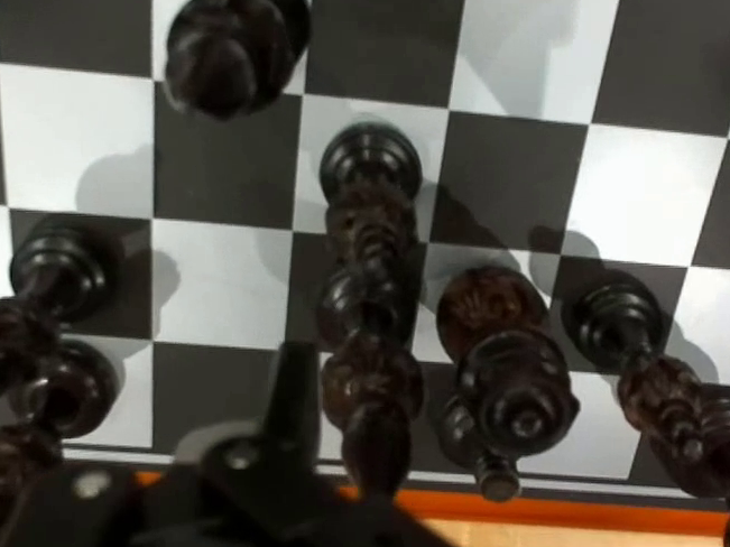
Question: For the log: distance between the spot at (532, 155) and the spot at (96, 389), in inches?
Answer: About 5.8 in.

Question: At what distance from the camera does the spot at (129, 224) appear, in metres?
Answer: About 0.237 m.

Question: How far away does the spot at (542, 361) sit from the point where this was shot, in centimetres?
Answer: About 19.6 cm.

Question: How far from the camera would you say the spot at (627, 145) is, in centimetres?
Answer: About 22.8 cm.

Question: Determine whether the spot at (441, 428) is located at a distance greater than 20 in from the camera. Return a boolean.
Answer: False

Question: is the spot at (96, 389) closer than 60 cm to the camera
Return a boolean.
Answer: True

